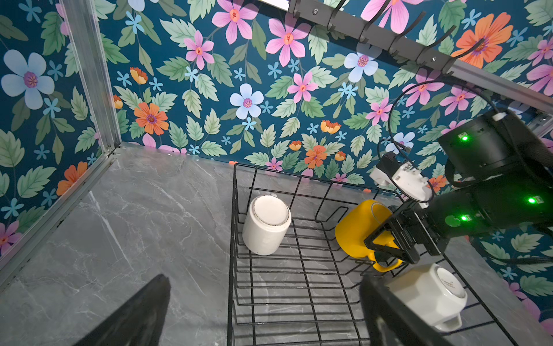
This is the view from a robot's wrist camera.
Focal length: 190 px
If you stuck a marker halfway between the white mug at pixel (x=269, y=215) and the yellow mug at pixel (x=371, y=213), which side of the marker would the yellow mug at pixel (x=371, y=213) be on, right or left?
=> right
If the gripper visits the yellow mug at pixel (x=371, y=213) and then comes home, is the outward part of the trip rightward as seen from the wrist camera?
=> yes
